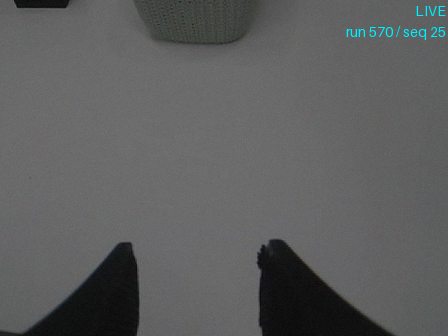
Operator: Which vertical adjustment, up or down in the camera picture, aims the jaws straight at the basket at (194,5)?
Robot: up
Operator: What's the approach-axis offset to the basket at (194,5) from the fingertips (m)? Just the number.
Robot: 0.385
